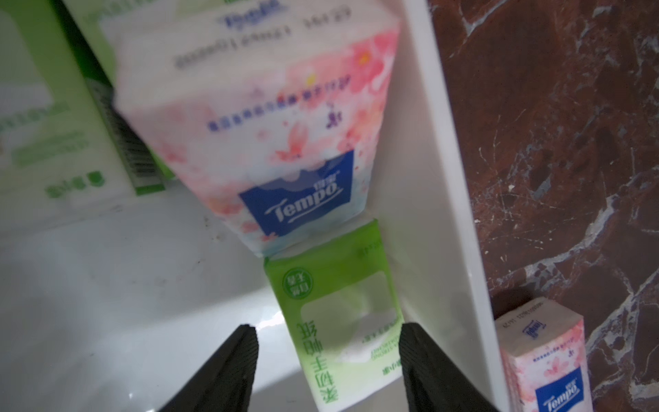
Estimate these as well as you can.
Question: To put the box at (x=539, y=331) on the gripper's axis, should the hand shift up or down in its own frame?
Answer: down

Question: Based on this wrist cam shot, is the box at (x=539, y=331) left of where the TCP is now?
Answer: no

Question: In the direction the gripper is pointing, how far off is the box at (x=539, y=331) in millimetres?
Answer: 30 mm

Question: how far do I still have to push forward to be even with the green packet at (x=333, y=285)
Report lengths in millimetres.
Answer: 8 mm

